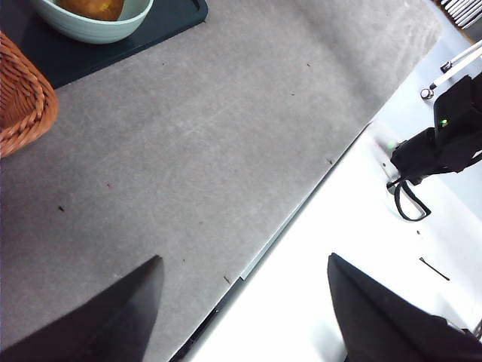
From the fingertips, the distance to the bowl located at (x=99, y=31) comes to 11.4 in.
